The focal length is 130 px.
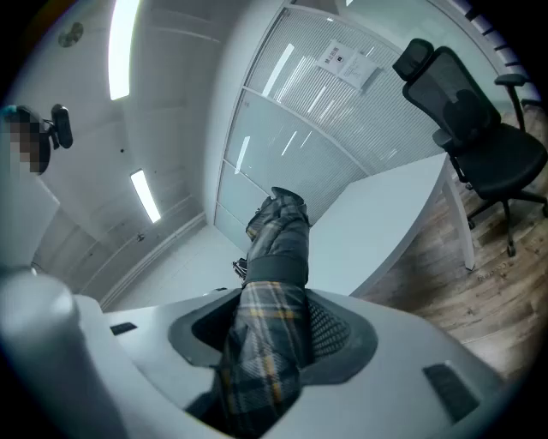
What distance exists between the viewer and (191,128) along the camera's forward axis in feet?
5.571

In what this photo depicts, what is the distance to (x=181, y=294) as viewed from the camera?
2208mm

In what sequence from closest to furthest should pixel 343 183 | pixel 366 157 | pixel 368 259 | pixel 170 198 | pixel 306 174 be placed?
pixel 368 259, pixel 366 157, pixel 343 183, pixel 306 174, pixel 170 198

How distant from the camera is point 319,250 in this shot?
0.767 meters

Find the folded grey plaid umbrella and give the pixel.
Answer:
(270, 343)

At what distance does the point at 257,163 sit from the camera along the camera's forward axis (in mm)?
1621

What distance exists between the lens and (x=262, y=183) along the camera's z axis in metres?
1.769

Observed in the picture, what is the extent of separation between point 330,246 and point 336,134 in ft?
3.440

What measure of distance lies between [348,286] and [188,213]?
148.12 inches

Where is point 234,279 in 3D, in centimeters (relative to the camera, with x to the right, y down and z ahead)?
(-94.5, 138.3, 278.8)

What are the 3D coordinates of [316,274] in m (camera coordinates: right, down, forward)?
(0.207, 0.271, 0.602)

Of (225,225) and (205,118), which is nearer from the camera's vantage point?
(205,118)

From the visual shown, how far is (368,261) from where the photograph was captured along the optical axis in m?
0.373

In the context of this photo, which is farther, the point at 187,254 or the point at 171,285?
the point at 187,254

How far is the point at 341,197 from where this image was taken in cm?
109.3

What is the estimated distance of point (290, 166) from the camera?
1442mm

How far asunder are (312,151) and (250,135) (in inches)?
31.58

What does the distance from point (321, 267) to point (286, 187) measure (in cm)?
121.5
